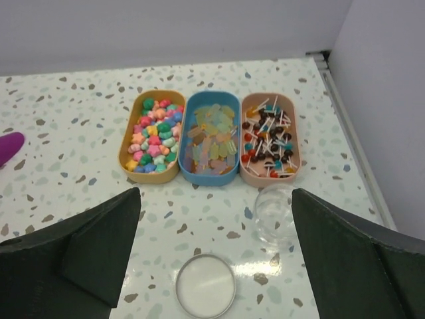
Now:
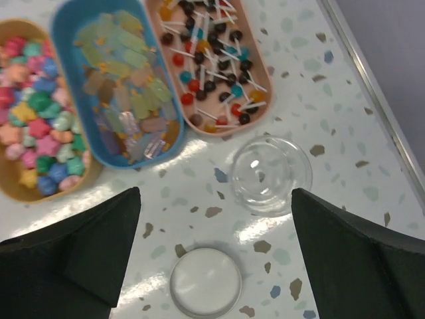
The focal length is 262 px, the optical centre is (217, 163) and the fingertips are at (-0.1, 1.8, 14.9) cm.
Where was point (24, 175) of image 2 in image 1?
[131, 162]
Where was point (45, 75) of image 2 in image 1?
[173, 118]
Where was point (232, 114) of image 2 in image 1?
[270, 175]
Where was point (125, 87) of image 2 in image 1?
[211, 139]
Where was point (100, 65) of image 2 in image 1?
[202, 125]
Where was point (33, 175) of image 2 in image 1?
[135, 164]
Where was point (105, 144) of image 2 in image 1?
[184, 164]
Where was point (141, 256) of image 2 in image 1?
[168, 245]
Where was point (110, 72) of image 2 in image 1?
[206, 130]
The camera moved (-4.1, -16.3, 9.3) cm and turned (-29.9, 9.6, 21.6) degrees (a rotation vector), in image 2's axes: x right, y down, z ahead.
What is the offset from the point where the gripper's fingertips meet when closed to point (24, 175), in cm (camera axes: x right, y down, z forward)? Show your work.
In image 1: (131, 162)
Lens distortion: small
With the camera's turn undone = (131, 162) rotated by (29.9, -9.6, -21.6) degrees = (43, 60)
Shift in y = 60 − 175 = -115 px
Pixels from centre = 60 − 163 = -103 px
Depth = (focal length × move down − pixels from centre × move ahead) ÷ shift = (262 × (-16.3) − (-103) × 9.3) ÷ (-115) = (-4270.6 − (-957.9)) ÷ (-115) = -3312.7 ÷ (-115) = 28.8 cm
Right of the camera ≈ -21.5 cm
Down from the camera ≈ 1.3 cm
Offset = (right, down, depth) − fingertips = (-21.5, 1.3, 28.8) − (-0.1, 1.8, 14.9) = (-21.4, -0.5, 13.9) cm
Between the fingers? no
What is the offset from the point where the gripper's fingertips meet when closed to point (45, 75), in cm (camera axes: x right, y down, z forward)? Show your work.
In image 1: (173, 118)
Lens distortion: small
With the camera's turn undone = (173, 118) rotated by (29.9, -9.6, -21.6) degrees = (59, -19)
Shift in y = -19 − 75 = -94 px
Pixels from centre = -19 − 163 = -182 px
Depth = (focal length × move down − pixels from centre × move ahead) ÷ shift = (262 × (-16.3) − (-182) × 9.3) ÷ (-94) = (-4270.6 − (-1692.6)) ÷ (-94) = -2578 ÷ (-94) = 27.4 cm
Right of the camera ≈ -18.3 cm
Down from the camera ≈ -9.4 cm
Offset = (right, down, depth) − fingertips = (-18.3, -9.4, 27.4) − (-0.1, 1.8, 14.9) = (-18.2, -11.2, 12.5) cm
Between the fingers? no
